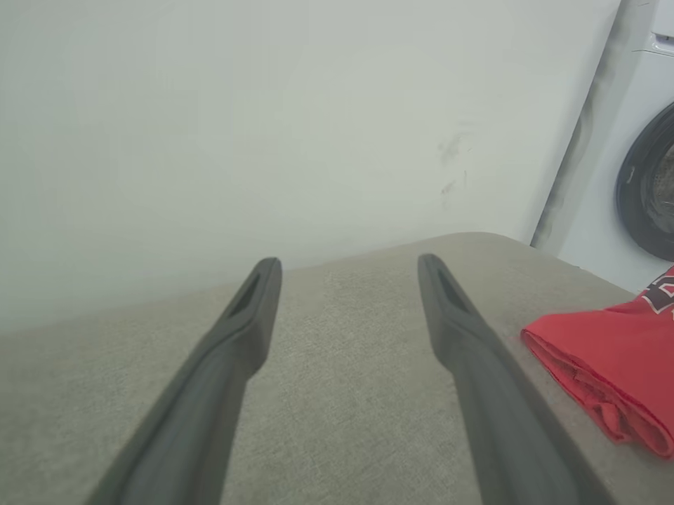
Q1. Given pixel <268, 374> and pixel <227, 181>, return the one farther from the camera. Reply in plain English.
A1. Pixel <227, 181>, I'd say.

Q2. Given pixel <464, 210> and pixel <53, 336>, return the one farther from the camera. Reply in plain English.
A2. Pixel <464, 210>, I'd say.

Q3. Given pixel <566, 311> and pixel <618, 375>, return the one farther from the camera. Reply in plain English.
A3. Pixel <566, 311>, I'd say.

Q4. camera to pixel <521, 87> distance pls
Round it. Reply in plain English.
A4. It's roughly 76 centimeters from the lens.

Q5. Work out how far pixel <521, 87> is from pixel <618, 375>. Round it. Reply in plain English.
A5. Looks like 74 centimeters.

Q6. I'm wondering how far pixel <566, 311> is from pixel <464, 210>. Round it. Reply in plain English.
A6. 50 centimeters or so.

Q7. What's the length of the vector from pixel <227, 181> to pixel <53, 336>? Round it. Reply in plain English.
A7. About 28 centimeters apart.

